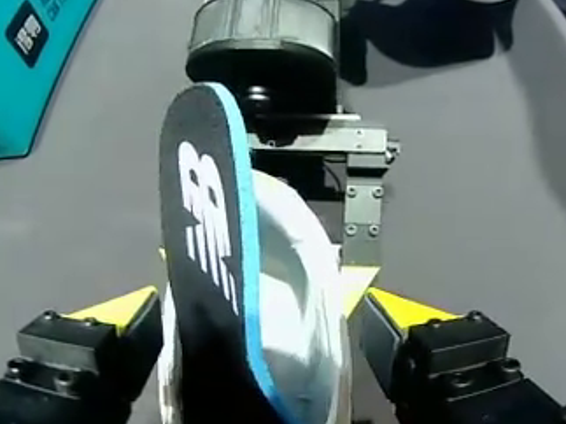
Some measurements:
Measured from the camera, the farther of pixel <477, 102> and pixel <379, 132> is pixel <477, 102>.
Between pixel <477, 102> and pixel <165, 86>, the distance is 282 mm.
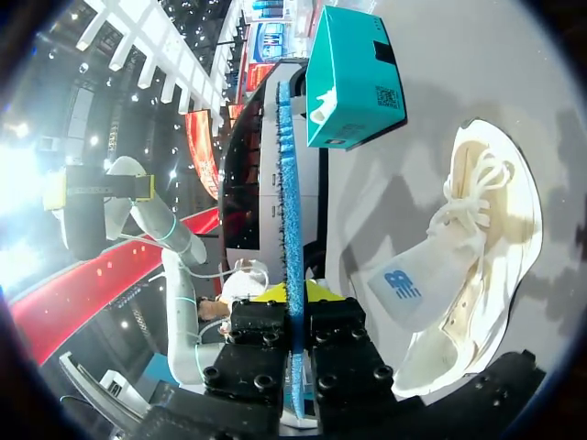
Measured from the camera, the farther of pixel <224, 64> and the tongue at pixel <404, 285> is pixel <224, 64>.
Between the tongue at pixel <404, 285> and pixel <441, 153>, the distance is 224 mm.
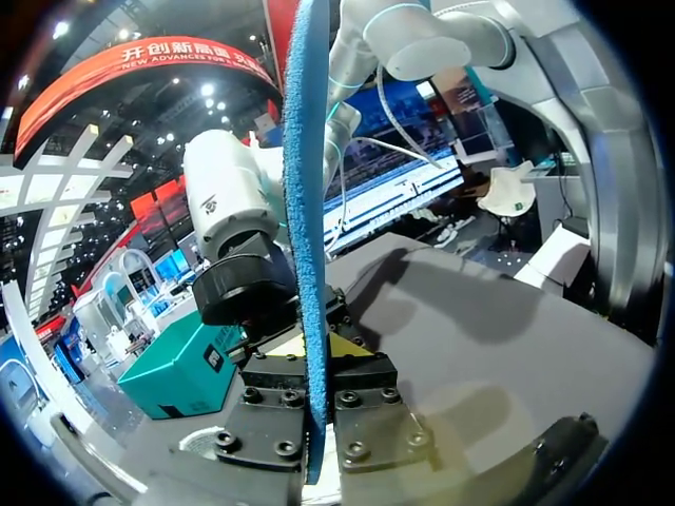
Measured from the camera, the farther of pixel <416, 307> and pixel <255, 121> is pixel <255, 121>.
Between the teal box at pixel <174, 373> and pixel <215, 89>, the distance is 5904 mm.
